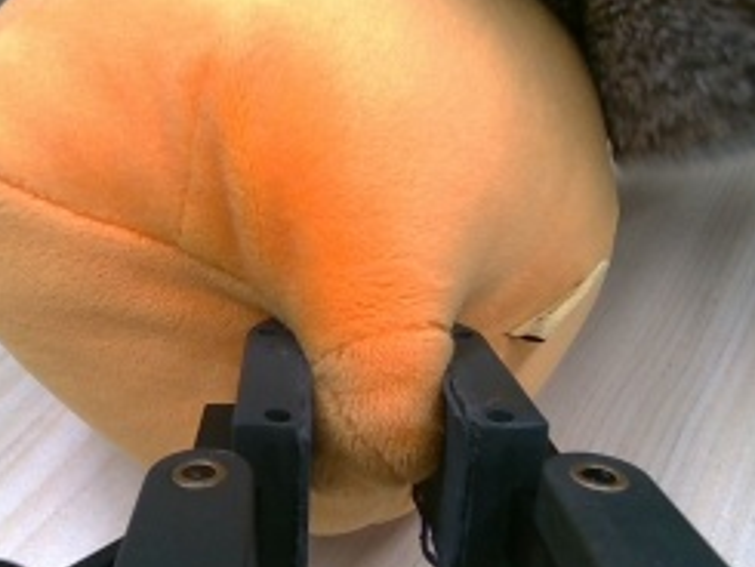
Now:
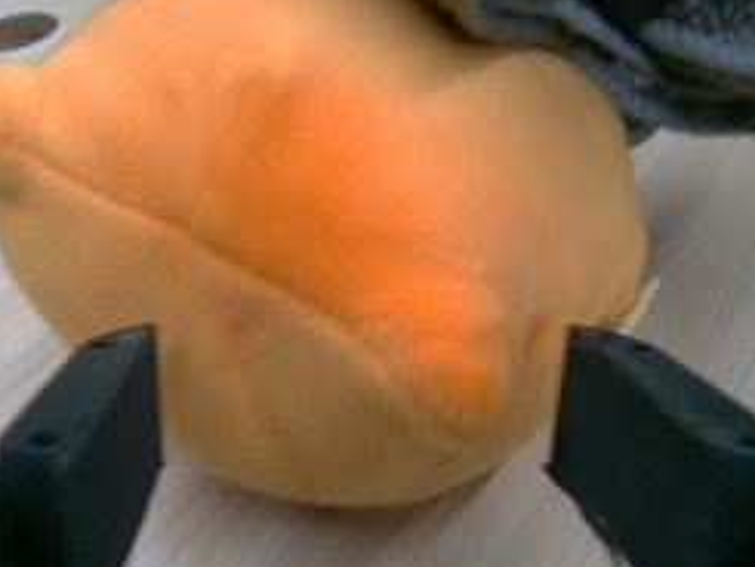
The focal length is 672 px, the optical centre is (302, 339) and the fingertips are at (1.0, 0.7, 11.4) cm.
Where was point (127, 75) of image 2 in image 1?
[69, 68]
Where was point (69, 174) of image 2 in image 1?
[22, 187]
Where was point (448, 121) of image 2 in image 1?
[415, 99]
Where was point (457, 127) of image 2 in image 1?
[424, 106]
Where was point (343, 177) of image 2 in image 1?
[307, 178]
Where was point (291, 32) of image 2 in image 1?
[238, 0]
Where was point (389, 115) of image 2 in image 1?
[352, 96]
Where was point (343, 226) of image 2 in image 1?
[310, 236]
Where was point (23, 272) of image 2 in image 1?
out of view
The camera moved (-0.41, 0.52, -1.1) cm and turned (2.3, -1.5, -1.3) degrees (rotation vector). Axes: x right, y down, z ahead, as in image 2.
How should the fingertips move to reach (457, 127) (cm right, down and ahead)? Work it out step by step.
In image 1: (424, 106)
Lens distortion: small
Corrected for the turn = (424, 106) rotated by (-2.3, 1.5, 1.3) degrees = (445, 138)
Disparity in x = 445 − 457 = -12 px
Pixels from centre = 445 − 302 = 143 px
Depth = (focal length × move right − pixels from centre × move ahead) / disparity = (672 × (-0.41) − 143 × (-1.1)) / (-12) = (-275.52 − (-157.3)) / (-12) = -118.22 / (-12) = 9.9 cm
Right of the camera = (x − centre x) × depth / focal length = (457 − 302) × 9.9 / 672 = 2.3 cm
Down from the camera = (y − centre y) × depth / focal length = (127 − 339) × 9.9 / 672 = -3.1 cm
Offset = (right, down, depth) − fingertips = (2.3, -3.1, 9.9) − (1.0, 0.7, 11.4) = (1.3, -3.8, -1.5) cm
Between the fingers? no
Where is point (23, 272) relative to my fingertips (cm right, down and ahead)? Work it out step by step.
In image 1: out of view, so can't triangulate
Depth ≈ 10.5 cm
Right of the camera = (x − centre x) × depth / focal length = (23 − 302) × 10.5 / 672 = -4.4 cm
Down from the camera = (y − centre y) × depth / focal length = (272 − 339) × 10.5 / 672 = -1.0 cm
Offset = (right, down, depth) − fingertips = (-4.4, -1.0, 10.5) − (1.0, 0.7, 11.4) = (-5.4, -1.7, -0.9) cm
Between the fingers? no
